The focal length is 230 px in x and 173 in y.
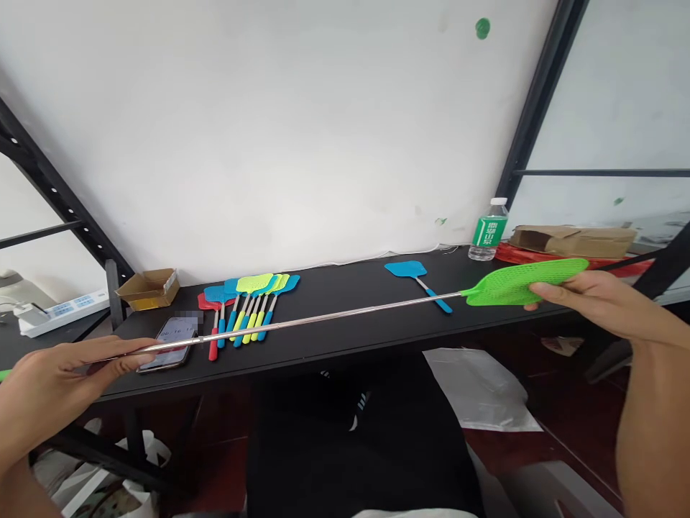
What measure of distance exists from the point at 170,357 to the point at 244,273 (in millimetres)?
386

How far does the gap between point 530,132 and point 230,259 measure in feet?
3.043

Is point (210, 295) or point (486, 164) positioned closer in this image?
point (210, 295)

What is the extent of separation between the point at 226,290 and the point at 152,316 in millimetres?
184

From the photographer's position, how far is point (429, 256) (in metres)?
0.830

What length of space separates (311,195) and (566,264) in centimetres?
54.0

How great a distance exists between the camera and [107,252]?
0.535 m

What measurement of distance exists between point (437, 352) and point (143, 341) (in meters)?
1.313

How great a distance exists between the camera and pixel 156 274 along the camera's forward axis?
0.621 metres

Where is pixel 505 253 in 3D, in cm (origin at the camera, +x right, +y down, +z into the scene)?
(45.1, -1.9, 71.9)

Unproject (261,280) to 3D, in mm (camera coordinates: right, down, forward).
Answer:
(-242, 83, 633)

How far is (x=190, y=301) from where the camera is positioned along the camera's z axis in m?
0.557

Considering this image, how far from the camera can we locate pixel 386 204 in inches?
27.94

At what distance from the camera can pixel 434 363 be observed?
1.173 metres

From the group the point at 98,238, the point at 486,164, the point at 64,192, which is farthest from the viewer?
the point at 486,164

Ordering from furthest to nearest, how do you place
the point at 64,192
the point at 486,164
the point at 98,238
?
the point at 486,164, the point at 98,238, the point at 64,192

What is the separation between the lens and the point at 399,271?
0.672 metres

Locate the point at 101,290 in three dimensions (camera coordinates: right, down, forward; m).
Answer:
(-0.731, 0.125, 0.599)

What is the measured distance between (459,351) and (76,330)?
1.462 meters

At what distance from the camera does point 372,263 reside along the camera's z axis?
0.789 m

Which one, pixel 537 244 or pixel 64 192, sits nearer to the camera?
pixel 64 192

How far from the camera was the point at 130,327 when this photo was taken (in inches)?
18.71

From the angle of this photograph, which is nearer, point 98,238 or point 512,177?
point 98,238
